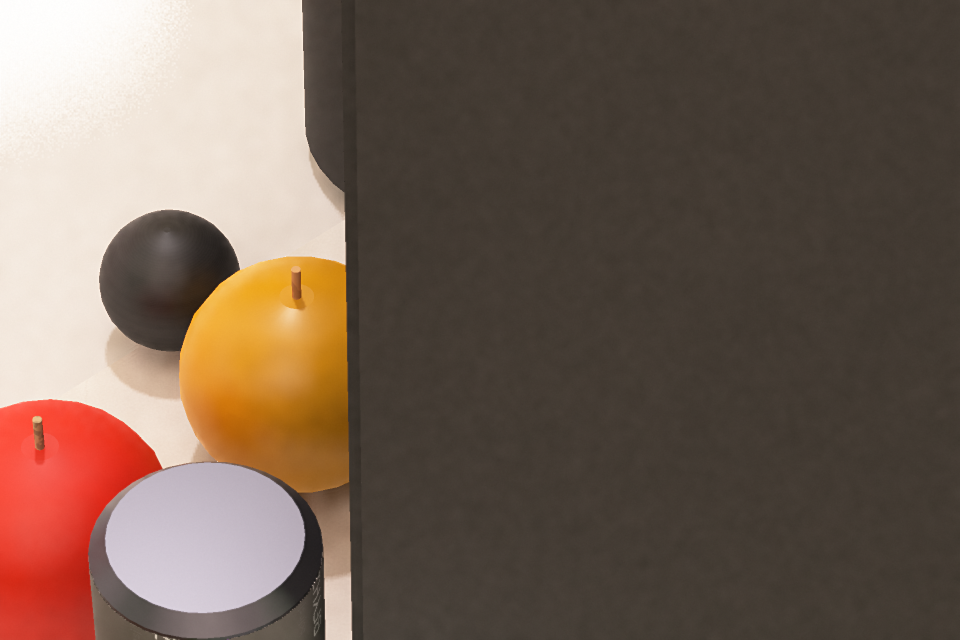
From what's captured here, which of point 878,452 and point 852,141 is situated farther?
point 878,452

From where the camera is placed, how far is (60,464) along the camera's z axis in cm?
98.9

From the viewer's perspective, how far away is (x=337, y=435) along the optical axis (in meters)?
1.030

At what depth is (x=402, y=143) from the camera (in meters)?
0.758

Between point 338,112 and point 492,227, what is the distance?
1.169ft

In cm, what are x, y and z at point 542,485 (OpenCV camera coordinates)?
(1.3, 3.5, 81.8)

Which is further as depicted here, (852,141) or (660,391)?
(660,391)

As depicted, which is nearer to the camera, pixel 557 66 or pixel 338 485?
pixel 557 66

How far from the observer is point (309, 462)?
40.70 inches

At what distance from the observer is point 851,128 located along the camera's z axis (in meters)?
0.726

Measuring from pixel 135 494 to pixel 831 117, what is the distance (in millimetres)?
229

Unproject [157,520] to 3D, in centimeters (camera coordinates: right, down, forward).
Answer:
(-7.3, 4.5, 88.0)

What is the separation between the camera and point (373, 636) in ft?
2.848

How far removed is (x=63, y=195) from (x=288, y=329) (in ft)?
0.485

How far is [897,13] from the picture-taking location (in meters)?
0.704

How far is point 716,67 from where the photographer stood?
724 mm

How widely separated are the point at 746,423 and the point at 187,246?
321 mm

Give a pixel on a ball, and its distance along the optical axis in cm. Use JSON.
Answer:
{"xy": [163, 275], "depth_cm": 107.5}
